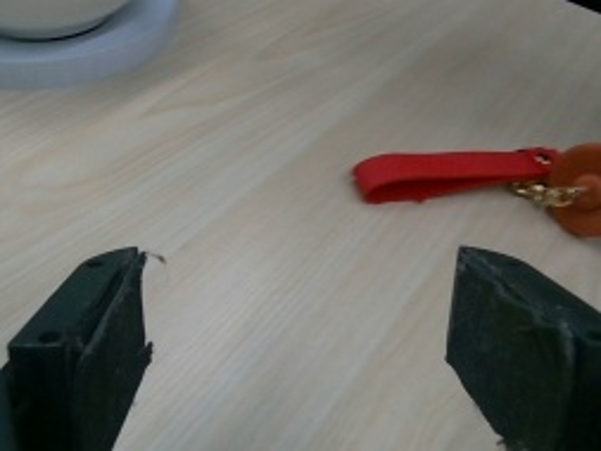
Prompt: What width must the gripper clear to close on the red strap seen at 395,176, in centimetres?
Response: I'd put it at 2 centimetres.

